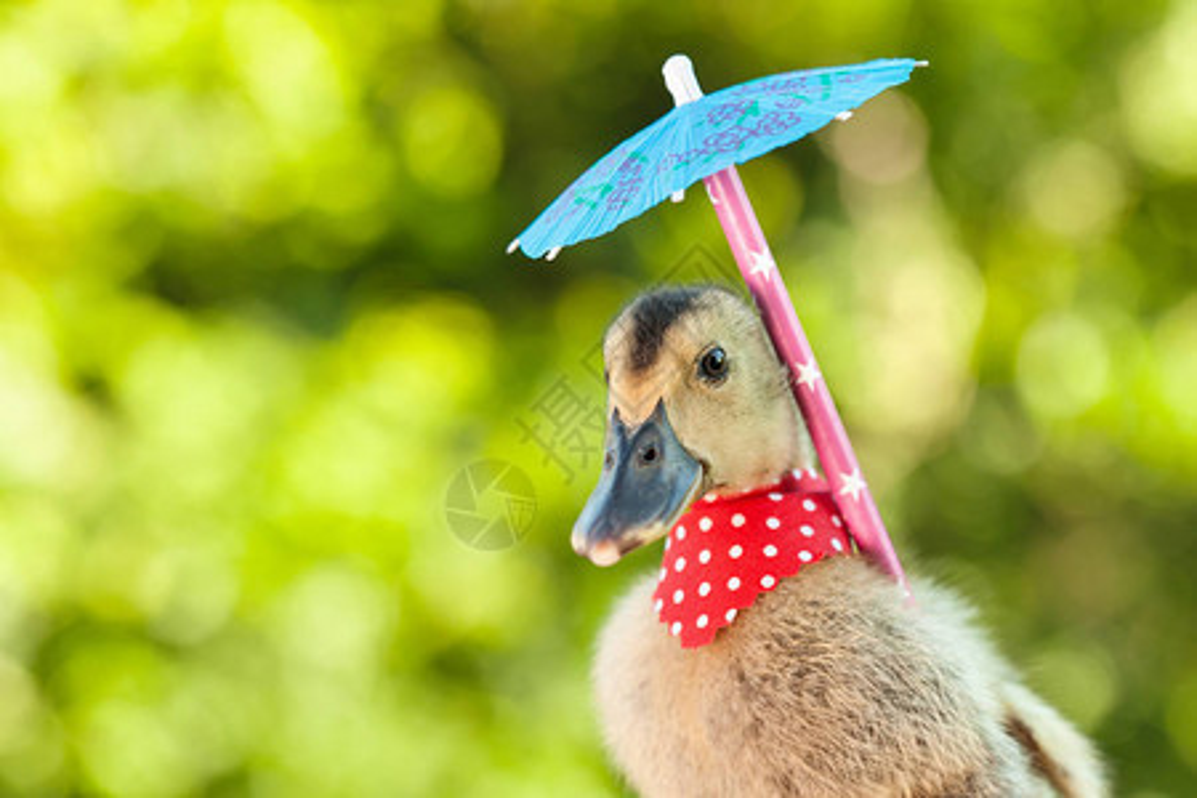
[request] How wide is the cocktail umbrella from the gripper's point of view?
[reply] about 0.076 m
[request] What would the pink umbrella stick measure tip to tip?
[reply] about 0.103 m
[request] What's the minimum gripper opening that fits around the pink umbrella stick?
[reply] about 0.006 m
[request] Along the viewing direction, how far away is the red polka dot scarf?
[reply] about 0.362 m
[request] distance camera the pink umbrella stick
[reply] about 0.366 m
